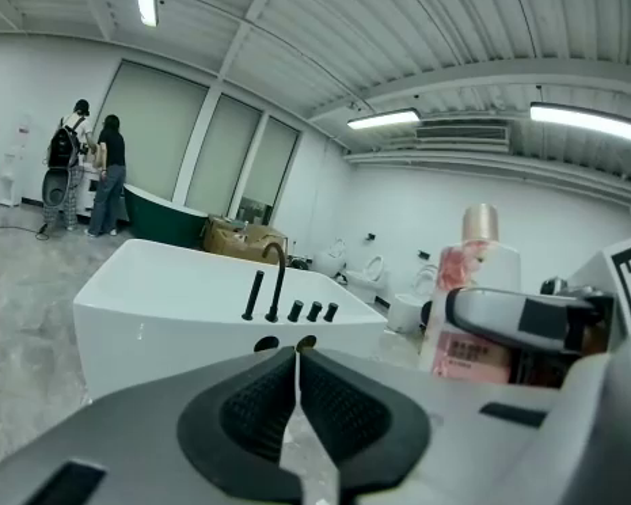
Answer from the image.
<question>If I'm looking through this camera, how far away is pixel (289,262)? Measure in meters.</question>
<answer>3.74 m</answer>
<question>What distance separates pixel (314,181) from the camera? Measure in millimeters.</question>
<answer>4253 mm</answer>
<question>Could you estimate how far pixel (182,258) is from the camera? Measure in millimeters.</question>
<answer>1157 mm</answer>
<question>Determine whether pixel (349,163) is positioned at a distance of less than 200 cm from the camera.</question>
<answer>No</answer>
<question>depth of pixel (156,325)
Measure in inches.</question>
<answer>21 in</answer>
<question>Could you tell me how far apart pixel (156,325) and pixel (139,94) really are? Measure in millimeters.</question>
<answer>3906 mm</answer>
